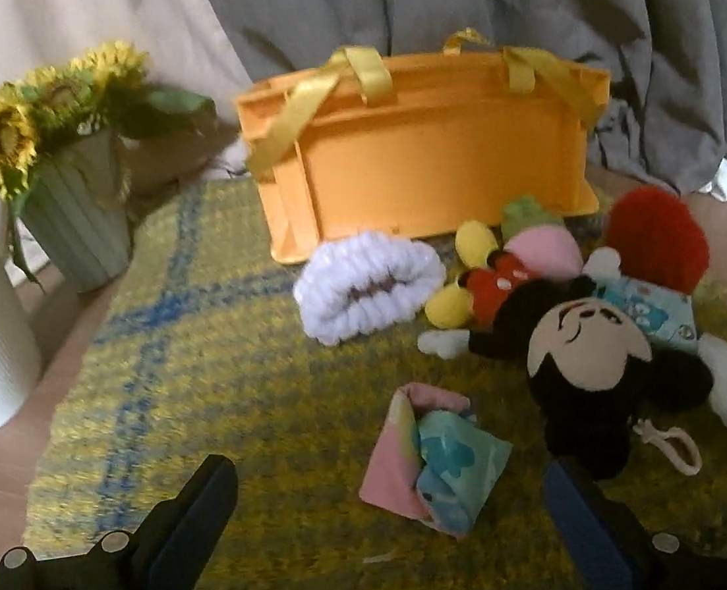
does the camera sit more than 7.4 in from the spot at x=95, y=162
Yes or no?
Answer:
Yes.
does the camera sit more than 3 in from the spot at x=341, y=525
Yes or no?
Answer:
Yes.
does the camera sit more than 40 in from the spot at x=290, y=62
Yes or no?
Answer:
No.
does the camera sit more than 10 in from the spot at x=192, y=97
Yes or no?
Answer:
Yes.
